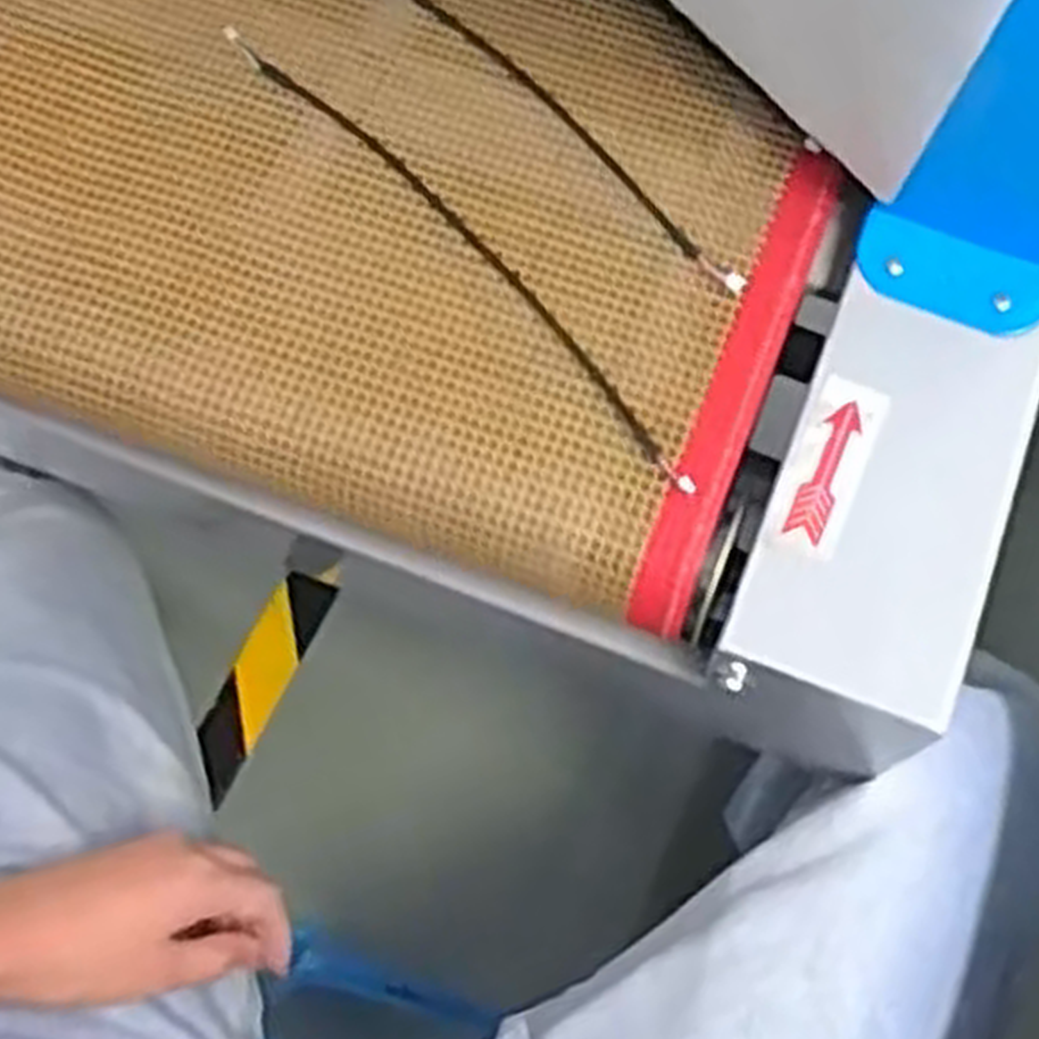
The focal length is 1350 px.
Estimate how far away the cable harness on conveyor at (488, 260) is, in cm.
55.8
